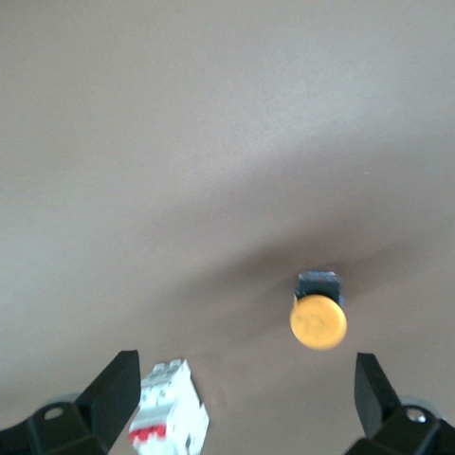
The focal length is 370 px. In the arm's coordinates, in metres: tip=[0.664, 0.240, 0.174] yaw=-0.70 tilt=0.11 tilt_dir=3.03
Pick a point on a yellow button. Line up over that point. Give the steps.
Yellow button: pixel (318, 321)
Spot straight below the gripper: (278, 261)
Error right in the image ≈ 0.033 m
Error up in the image ≈ -0.023 m
Image right, in the arm's axes = (cos(yaw), sin(yaw)) = (cos(-0.70), sin(-0.70)) = (0.765, -0.644)
Image up, in the arm's axes = (-sin(yaw), cos(yaw)) = (0.644, 0.765)
Move = error right * image right + error up * image up = 0.033 * (0.765, -0.644) + (-0.023) * (0.644, 0.765) = (0.010, -0.039) m
Goal = tip + move = (0.664, 0.240) + (0.010, -0.039) = (0.674, 0.201) m
Length of the move = sqrt(0.010^2 + (-0.039)^2) = 0.040 m
Lined up already (within 0.02 m)? 0.040 >= 0.02, so no
